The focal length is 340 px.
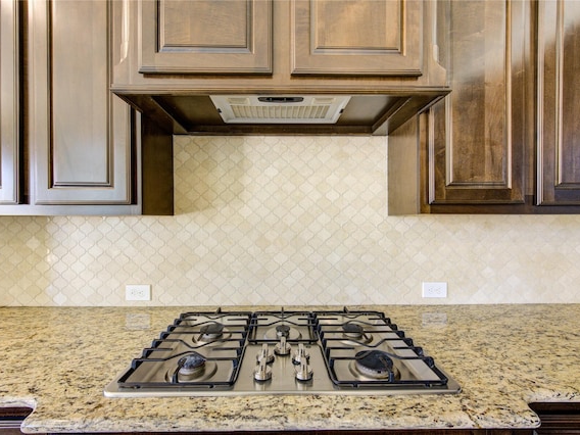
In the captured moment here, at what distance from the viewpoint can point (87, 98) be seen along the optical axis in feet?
3.99

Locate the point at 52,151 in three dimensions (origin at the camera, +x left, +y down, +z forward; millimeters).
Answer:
(875, -243, 1227)

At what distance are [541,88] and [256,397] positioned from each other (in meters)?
1.44

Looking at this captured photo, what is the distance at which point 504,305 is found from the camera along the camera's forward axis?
1652 millimetres

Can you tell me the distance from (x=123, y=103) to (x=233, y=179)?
571 mm

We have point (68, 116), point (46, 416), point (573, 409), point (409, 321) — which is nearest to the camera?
point (46, 416)

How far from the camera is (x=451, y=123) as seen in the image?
1229 millimetres

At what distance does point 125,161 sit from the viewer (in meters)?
1.23

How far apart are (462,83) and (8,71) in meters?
1.64

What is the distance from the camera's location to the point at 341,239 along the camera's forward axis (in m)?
1.64

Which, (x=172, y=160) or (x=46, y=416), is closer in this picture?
(x=46, y=416)

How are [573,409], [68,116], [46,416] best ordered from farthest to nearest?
[68,116] > [573,409] > [46,416]

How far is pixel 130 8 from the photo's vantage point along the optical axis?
1.05m

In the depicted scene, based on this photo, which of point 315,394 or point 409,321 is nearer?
point 315,394

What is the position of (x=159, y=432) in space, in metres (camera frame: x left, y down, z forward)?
(0.32, 0.52, 0.82)

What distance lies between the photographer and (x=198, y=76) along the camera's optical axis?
106 cm

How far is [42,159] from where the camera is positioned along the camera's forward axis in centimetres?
122

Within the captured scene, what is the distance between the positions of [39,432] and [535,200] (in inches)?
66.2

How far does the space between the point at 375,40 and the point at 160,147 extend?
95 centimetres

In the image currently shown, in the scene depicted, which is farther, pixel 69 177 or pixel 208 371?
pixel 69 177

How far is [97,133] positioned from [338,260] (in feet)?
3.77

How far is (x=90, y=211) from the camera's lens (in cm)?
124

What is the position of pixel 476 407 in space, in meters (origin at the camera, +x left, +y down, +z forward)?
(-0.44, 0.45, 0.82)
